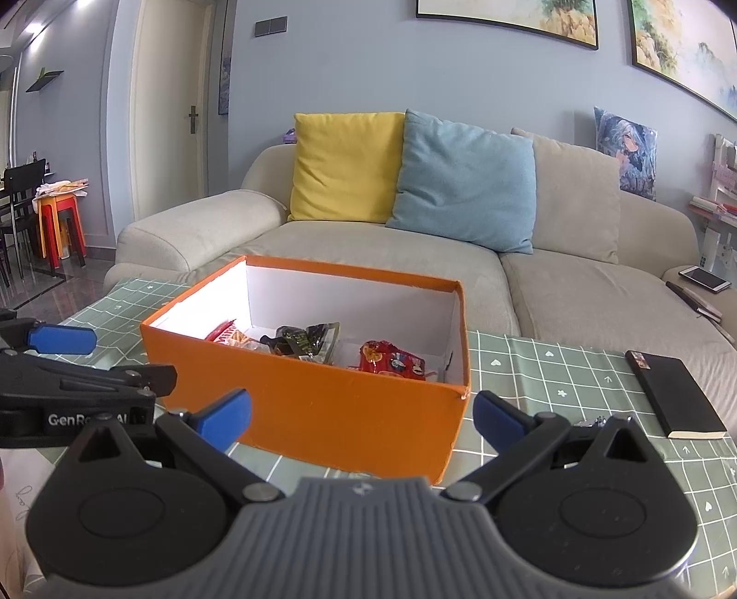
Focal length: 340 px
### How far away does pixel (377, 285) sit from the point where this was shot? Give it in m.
0.431

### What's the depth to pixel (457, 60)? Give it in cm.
107.1

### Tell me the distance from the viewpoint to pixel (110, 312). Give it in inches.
20.2

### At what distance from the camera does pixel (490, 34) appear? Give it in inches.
38.5

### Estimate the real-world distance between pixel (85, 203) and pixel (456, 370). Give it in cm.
269.1

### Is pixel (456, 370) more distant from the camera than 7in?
yep

